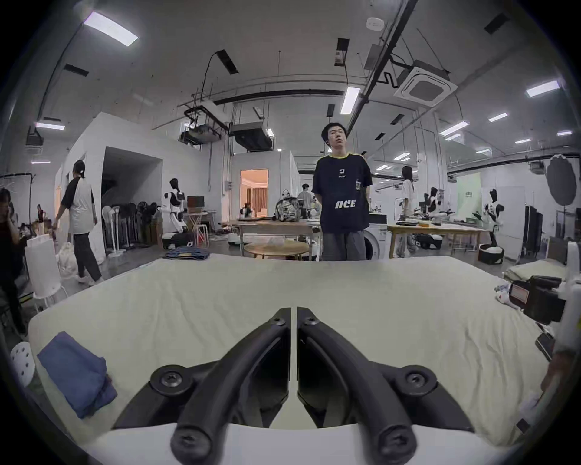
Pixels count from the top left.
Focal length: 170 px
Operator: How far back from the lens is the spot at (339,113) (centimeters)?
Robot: 636.4
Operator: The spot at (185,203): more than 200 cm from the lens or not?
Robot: yes
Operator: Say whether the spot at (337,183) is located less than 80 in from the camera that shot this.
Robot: yes
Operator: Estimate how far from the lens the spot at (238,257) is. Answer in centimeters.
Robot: 102.1
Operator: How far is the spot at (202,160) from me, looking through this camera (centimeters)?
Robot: 546.1
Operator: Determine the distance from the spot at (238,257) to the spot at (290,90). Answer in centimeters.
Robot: 415.3
